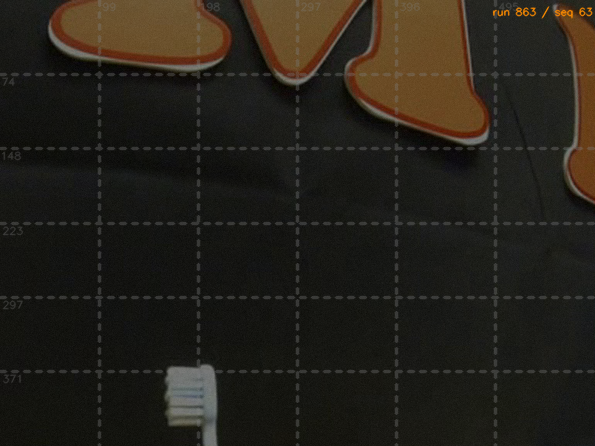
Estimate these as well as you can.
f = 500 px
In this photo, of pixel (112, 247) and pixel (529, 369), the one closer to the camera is pixel (112, 247).
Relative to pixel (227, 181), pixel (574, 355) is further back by 253 mm.
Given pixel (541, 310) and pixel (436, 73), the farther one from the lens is pixel (541, 310).
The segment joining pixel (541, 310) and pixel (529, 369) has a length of 81 mm.
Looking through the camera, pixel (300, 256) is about 360 mm away.
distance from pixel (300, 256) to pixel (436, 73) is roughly 230 mm
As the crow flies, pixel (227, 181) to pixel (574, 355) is 547 mm.
